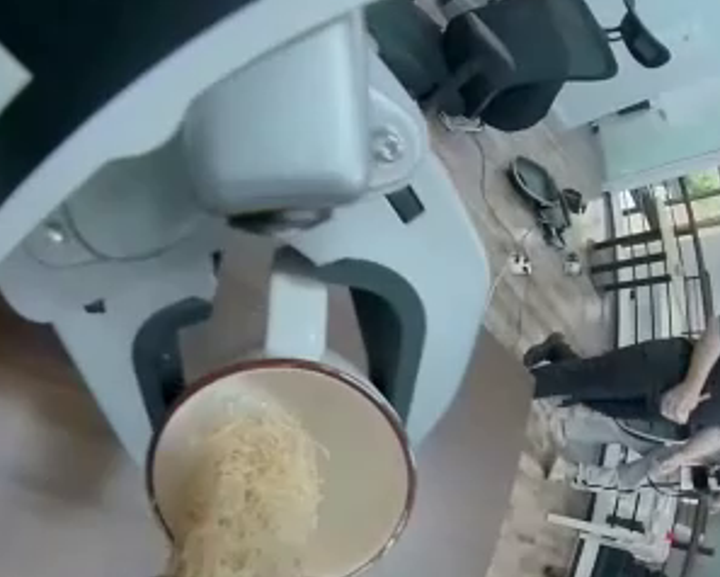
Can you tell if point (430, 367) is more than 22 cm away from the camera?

No.

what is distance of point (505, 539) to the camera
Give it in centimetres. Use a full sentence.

The estimated depth of point (505, 539) from the camera is 187 cm.

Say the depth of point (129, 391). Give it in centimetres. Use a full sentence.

Point (129, 391) has a depth from the camera of 10 cm.

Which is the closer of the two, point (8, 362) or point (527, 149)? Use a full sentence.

Comparing how far point (8, 362) and point (527, 149) are from the camera, the nearer is point (8, 362).

